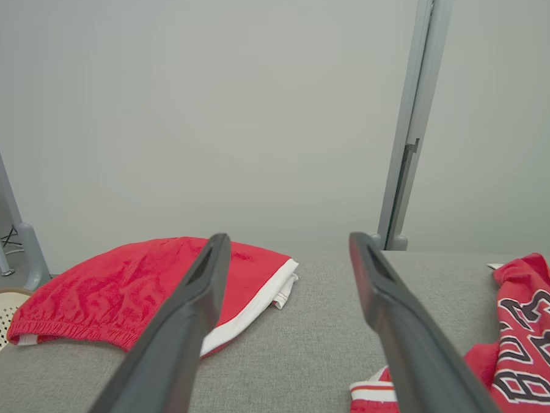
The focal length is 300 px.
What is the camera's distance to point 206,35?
2.071ft

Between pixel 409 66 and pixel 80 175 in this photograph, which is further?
pixel 80 175

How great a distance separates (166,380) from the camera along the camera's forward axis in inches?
2.40

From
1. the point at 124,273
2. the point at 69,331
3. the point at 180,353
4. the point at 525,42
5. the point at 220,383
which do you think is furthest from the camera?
the point at 525,42

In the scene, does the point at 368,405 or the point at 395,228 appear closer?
the point at 368,405

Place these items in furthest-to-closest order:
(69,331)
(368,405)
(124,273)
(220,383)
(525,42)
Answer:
(525,42), (124,273), (69,331), (220,383), (368,405)

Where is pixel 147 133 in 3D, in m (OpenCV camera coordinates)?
(-0.291, -0.166, 0.714)

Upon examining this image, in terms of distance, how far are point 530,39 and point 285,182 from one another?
620mm

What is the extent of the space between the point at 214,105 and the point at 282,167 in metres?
0.205

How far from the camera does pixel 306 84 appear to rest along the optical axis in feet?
2.163

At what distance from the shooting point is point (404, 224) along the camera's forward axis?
2.547 feet

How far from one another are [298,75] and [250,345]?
1.835 ft

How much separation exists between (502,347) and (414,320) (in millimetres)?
244

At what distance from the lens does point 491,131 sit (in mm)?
670

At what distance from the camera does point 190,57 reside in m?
0.648

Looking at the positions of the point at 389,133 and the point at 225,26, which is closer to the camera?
the point at 225,26

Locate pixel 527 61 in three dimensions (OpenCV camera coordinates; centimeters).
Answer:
(55.1, -32.0, 61.0)

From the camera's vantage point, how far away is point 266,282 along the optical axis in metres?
0.346

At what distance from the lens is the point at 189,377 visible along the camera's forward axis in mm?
70

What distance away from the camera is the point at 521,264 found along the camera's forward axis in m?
0.385

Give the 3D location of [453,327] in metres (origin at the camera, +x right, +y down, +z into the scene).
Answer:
(0.194, 0.131, 0.302)

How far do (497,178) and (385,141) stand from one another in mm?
313

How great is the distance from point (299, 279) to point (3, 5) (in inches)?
31.53
